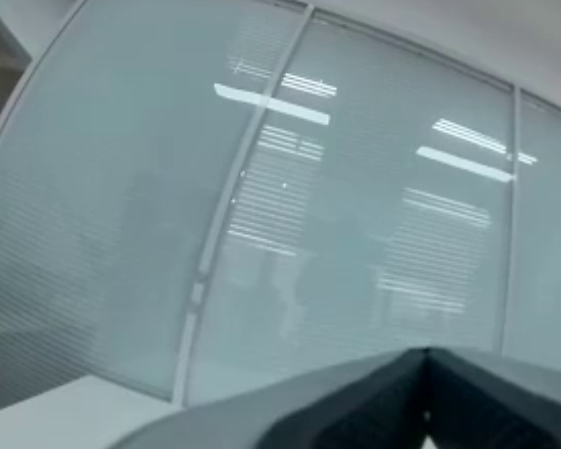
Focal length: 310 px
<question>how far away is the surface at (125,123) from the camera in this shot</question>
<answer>About 1.230 meters.</answer>
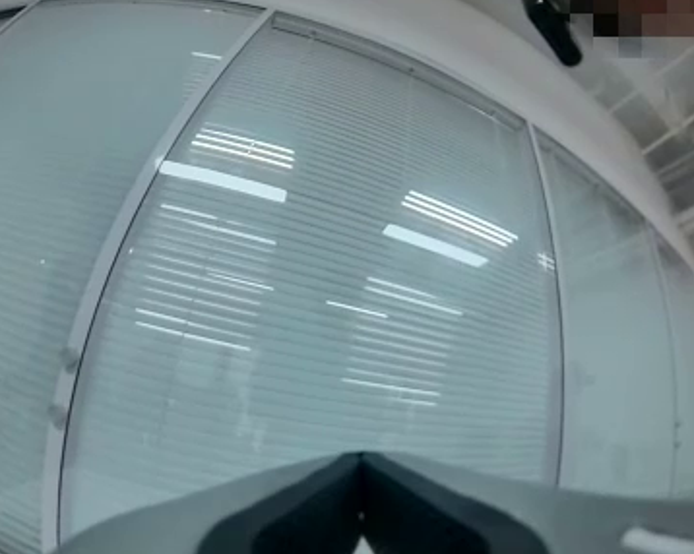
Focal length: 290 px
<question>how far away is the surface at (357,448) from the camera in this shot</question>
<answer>About 0.456 meters.</answer>
